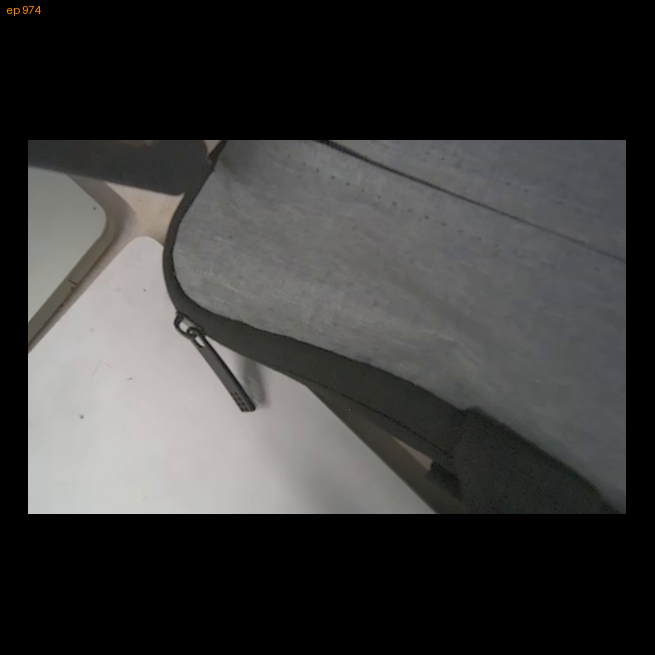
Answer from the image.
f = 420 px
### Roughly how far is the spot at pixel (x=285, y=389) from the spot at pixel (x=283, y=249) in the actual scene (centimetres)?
Approx. 5.5 cm

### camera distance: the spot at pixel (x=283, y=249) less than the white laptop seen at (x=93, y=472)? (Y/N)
Y

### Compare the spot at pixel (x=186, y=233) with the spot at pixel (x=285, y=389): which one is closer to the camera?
The spot at pixel (x=186, y=233)

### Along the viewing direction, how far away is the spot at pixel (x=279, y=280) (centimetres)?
Approx. 12.7 cm

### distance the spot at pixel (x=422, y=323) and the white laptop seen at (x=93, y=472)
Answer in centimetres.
Approx. 13.2 cm

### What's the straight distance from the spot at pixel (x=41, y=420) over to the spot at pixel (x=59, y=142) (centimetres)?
Approx. 12.4 cm

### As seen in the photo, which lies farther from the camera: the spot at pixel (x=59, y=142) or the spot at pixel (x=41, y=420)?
The spot at pixel (x=41, y=420)

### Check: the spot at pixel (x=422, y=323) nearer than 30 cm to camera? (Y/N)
Y

